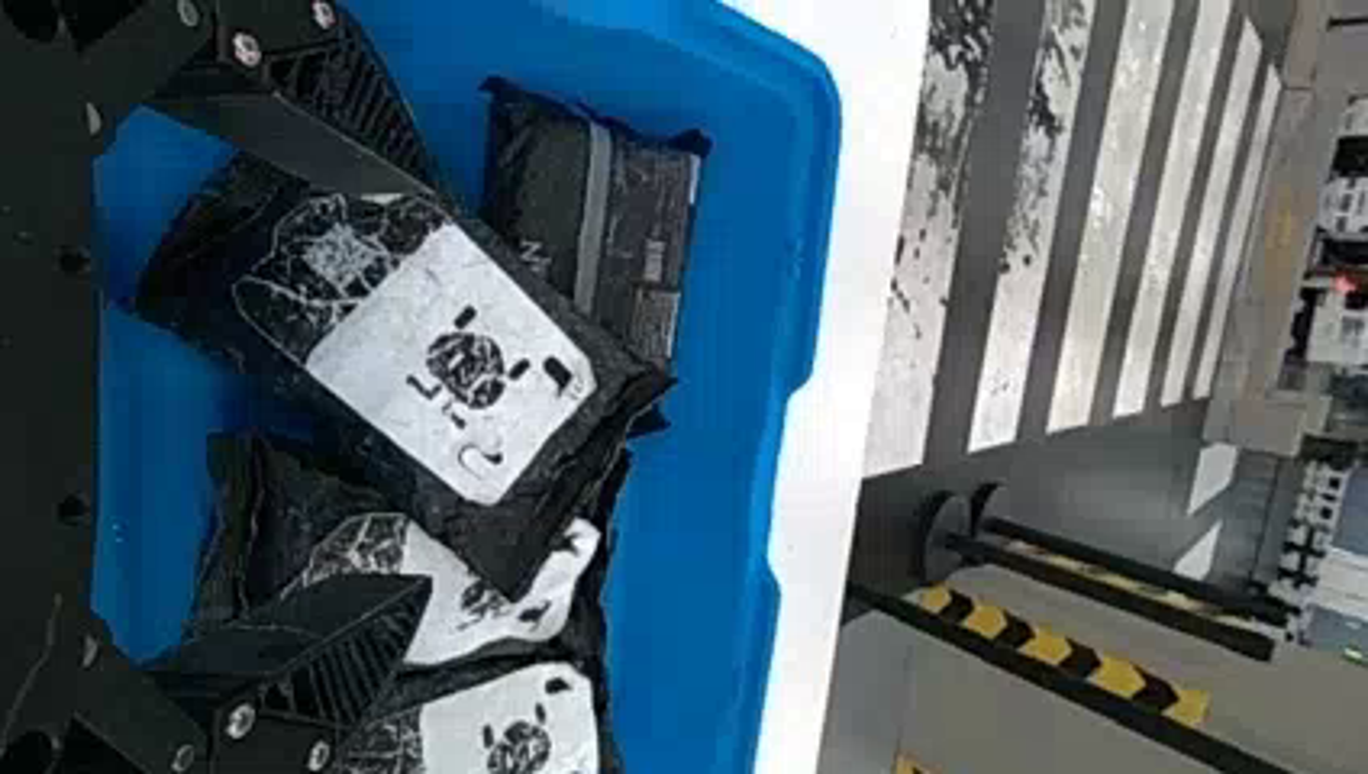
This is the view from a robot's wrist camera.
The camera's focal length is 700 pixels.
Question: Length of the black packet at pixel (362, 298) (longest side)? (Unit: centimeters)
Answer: approx. 13.7 centimeters

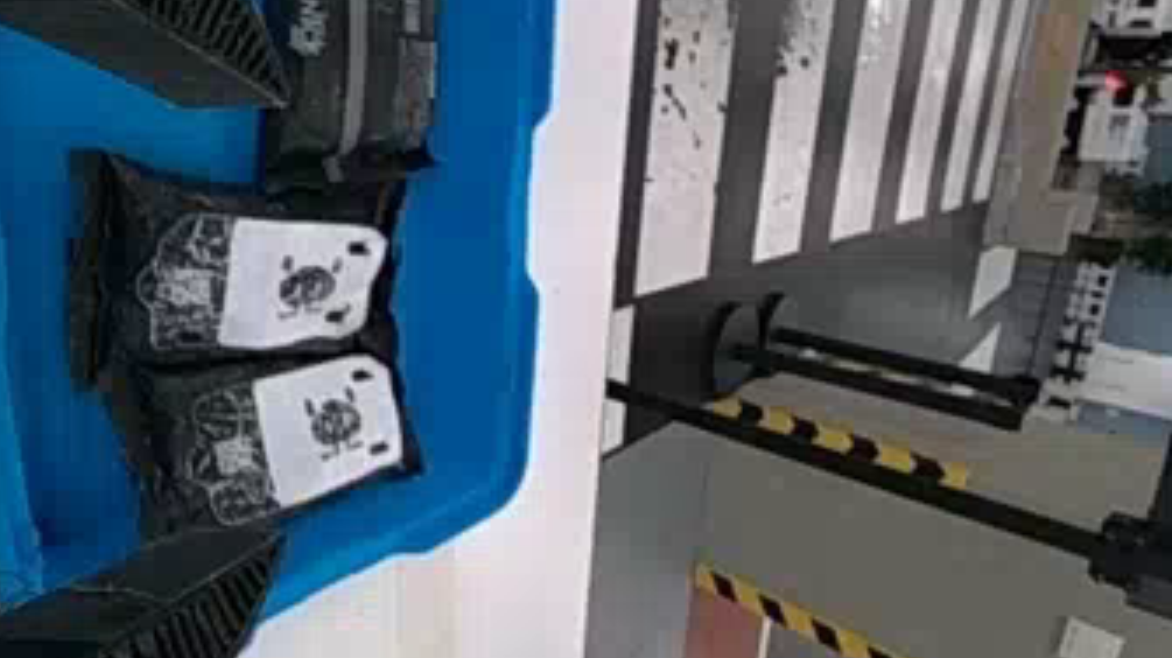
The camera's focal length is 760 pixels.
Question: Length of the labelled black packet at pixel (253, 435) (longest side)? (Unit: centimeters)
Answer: approx. 11.8 centimeters

